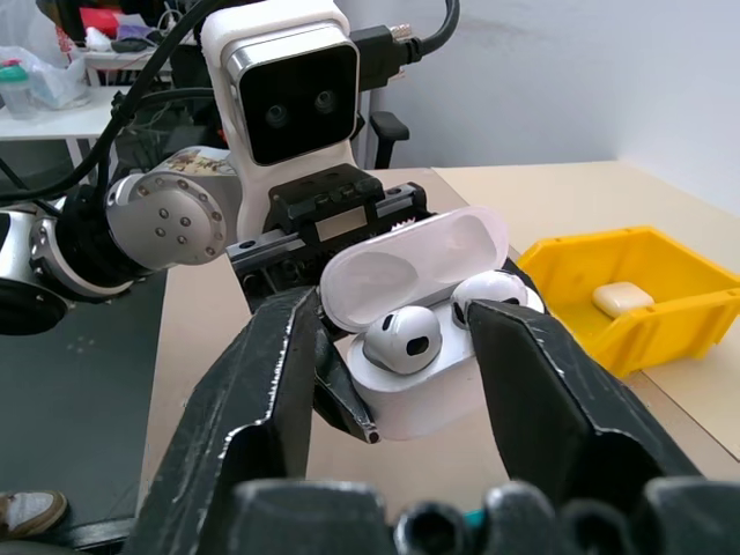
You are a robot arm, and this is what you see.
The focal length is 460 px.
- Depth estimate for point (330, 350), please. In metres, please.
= 0.131
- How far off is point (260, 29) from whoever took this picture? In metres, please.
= 0.139
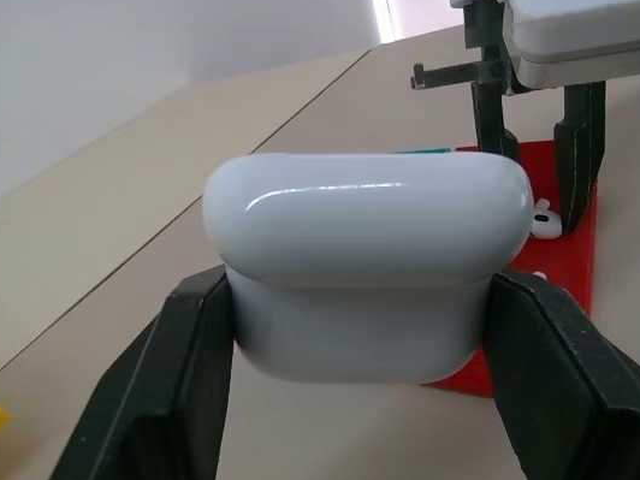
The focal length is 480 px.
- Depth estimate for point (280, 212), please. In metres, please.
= 0.073
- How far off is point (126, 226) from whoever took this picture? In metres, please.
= 0.411
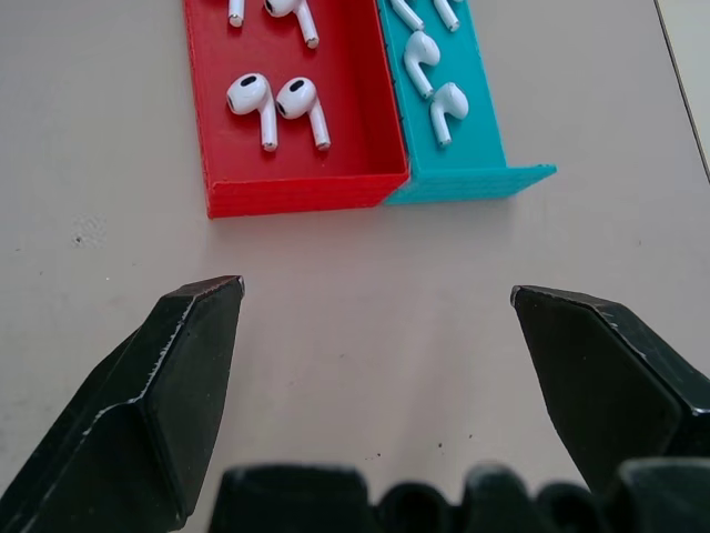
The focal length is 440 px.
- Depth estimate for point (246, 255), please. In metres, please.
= 0.169
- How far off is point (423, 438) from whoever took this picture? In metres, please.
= 0.172
